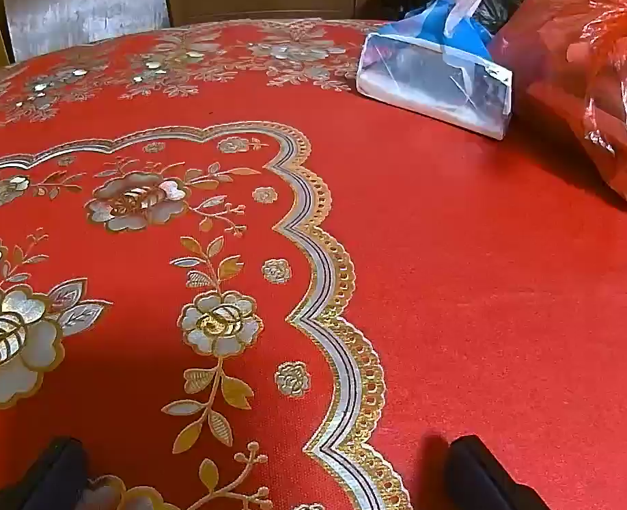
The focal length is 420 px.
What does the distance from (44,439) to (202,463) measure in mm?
51

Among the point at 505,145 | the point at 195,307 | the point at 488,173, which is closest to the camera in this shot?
the point at 195,307

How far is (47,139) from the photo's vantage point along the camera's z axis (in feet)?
0.725

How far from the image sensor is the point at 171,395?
0.380 ft

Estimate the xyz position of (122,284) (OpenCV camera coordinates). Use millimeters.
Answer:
(-70, 9, 144)

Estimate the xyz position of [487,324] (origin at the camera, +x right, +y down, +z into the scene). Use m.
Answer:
(0.065, 0.024, 0.146)

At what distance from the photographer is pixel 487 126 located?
247 mm

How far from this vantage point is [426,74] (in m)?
0.247

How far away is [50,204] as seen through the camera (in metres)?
0.175

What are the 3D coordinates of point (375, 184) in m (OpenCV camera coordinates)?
(0.030, -0.034, 0.199)

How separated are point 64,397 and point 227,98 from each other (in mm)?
208

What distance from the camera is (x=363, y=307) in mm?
146

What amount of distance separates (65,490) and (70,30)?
0.884 metres

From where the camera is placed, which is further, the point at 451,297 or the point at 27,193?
the point at 27,193

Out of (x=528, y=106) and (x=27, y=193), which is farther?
(x=528, y=106)

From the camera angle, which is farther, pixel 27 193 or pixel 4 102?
pixel 4 102

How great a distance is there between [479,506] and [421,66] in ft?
0.799

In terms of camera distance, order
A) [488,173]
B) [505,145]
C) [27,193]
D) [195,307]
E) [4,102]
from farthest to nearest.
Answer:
[4,102] → [505,145] → [488,173] → [27,193] → [195,307]

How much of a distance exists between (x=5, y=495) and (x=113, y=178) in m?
0.162

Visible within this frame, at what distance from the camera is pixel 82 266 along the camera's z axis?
0.490 ft

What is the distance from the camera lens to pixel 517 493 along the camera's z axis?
0.248 feet

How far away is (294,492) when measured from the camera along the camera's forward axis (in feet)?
0.326

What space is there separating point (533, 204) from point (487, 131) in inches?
2.63
